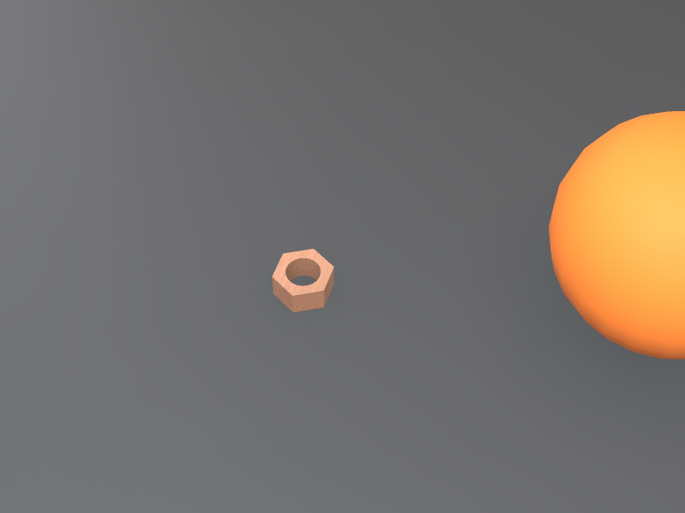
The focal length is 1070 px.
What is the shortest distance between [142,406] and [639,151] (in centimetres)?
17.9

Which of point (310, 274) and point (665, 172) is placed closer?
point (665, 172)

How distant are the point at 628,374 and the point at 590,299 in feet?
0.136

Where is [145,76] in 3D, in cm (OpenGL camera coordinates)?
(-8.4, 7.7, -45.6)

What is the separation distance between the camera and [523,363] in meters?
0.365

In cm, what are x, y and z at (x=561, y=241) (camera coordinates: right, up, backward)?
(7.0, 0.5, -34.3)

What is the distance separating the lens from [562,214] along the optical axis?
0.343 metres

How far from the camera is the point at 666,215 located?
12.41 inches

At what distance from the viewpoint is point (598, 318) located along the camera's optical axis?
0.340 m

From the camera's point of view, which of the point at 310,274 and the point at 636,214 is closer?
the point at 636,214

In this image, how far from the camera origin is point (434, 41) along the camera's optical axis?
0.471 metres

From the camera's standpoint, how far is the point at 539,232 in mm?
402

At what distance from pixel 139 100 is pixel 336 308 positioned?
0.135 meters

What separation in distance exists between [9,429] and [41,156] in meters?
0.125

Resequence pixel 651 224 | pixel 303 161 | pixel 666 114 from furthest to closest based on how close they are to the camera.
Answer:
1. pixel 303 161
2. pixel 666 114
3. pixel 651 224

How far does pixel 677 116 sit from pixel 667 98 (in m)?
0.116

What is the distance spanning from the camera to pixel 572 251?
337 millimetres

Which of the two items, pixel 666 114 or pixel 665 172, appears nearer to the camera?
pixel 665 172

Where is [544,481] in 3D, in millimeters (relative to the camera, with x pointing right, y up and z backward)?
(64, -71, -338)

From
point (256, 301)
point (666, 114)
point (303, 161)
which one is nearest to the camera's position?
point (666, 114)

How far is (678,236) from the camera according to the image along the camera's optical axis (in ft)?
1.028

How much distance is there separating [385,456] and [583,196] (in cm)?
10.4

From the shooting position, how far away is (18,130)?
435 mm
